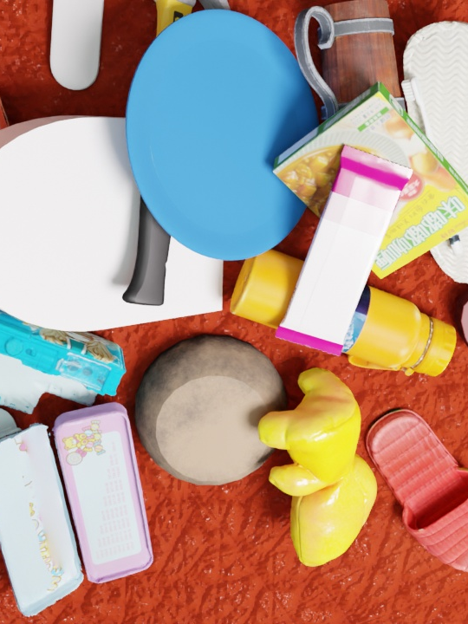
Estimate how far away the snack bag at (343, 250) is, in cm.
75.7
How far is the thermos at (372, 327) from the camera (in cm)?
83.7
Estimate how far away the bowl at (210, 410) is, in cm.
83.3
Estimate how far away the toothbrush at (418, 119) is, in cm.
79.0
